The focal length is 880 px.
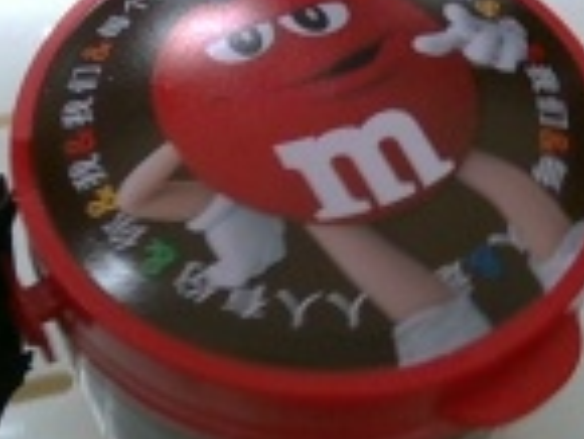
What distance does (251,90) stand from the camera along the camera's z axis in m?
0.099

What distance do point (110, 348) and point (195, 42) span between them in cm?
3.8

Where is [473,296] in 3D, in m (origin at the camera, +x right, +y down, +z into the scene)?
(0.018, 0.007, 0.086)

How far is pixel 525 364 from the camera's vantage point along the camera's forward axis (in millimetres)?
84

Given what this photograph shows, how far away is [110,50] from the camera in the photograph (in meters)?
0.100

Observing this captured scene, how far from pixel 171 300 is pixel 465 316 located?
28 mm

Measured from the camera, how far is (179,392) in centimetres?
8.6

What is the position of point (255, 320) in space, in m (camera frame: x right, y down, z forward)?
(-0.004, 0.010, 0.085)

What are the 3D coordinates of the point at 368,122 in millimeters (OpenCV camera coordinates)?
(8, -11, 97)

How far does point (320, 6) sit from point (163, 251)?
1.50 inches

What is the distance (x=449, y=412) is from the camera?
86 millimetres

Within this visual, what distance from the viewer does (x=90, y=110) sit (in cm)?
8.4

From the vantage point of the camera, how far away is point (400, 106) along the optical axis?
9.8 centimetres

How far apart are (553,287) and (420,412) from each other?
1.7cm

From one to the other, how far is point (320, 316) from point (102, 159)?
2.6cm

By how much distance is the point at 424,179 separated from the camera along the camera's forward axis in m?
0.093

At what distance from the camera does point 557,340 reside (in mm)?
81
